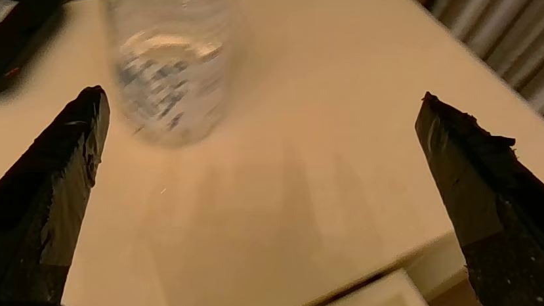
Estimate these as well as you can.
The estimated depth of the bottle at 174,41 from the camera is 0.20 meters.
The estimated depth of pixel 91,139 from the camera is 0.10 meters.
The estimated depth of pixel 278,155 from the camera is 0.28 meters.
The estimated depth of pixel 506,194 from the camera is 0.09 meters.
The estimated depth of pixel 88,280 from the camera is 0.21 meters.
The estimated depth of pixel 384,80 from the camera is 0.33 meters.
